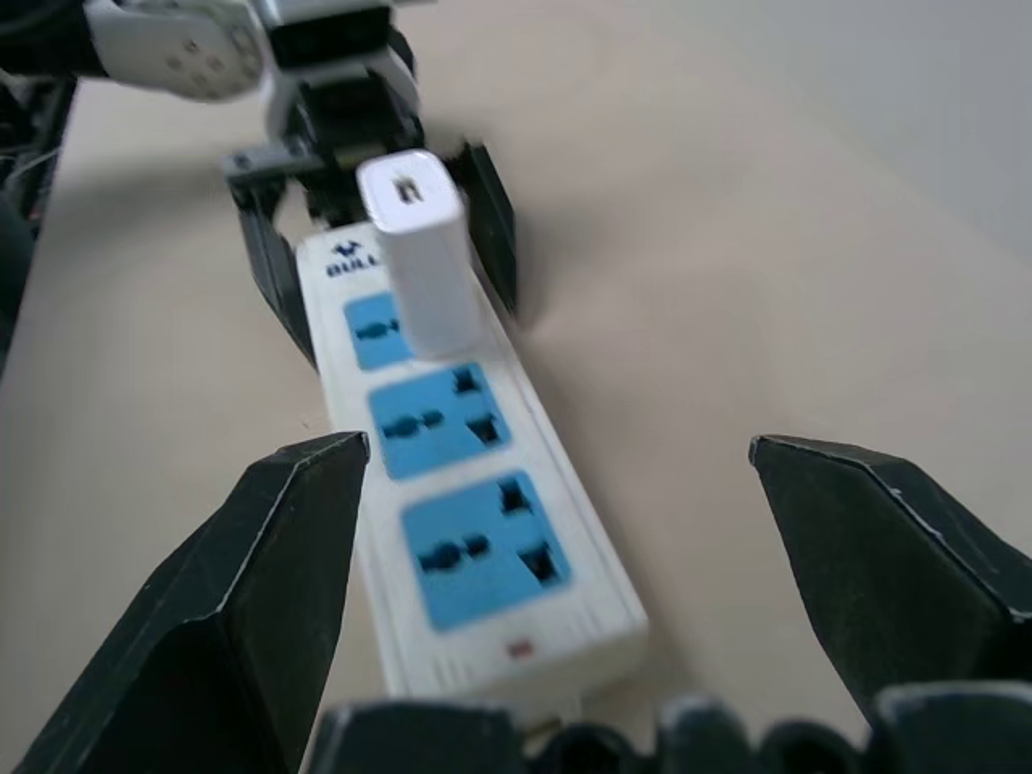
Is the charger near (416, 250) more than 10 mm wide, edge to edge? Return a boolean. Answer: True
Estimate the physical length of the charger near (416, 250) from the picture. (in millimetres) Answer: Approximately 61 mm.
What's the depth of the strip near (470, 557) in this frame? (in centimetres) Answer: Approximately 15.7 cm.
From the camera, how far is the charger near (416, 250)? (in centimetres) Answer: Approximately 16.8 cm.
